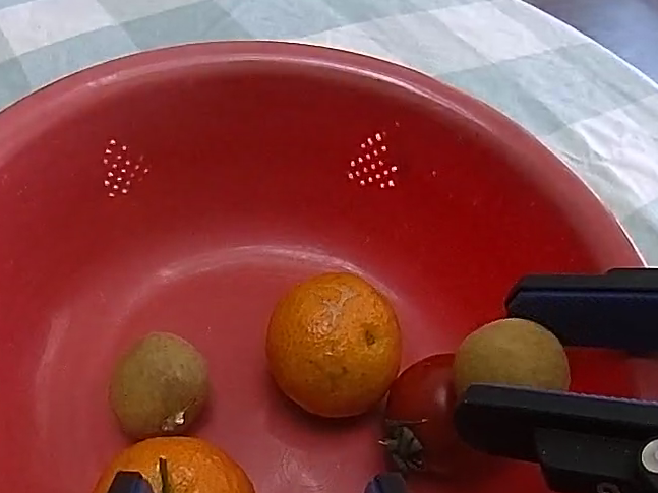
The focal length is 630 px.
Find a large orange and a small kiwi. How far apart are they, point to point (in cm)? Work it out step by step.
Large orange: at (335, 329), depth ≈ 15.9 cm
Small kiwi: at (160, 380), depth ≈ 15.6 cm
Offset across the image ≈ 4.6 cm
Depth offset = 15.9 - 15.6 = 0.3 cm
Total distance = √(offset across the image² + depth offset²) = √(4.6² + 0.3²) = 4.6 cm
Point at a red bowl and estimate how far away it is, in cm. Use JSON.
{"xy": [171, 187], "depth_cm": 19.6}
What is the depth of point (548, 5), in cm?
133.8
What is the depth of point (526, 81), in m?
0.282
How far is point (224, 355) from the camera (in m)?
0.187
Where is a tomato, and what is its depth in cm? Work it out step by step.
Position in the image: (419, 417)
Edges: (411, 365), (429, 472)
Apparent size = √((429 - 411)² + (472 - 365)²) = 109 px
Real size ≈ 2.8 cm
Depth = focal length × real size / apparent size = 630 × 2.8 / 109 = 16.2 cm
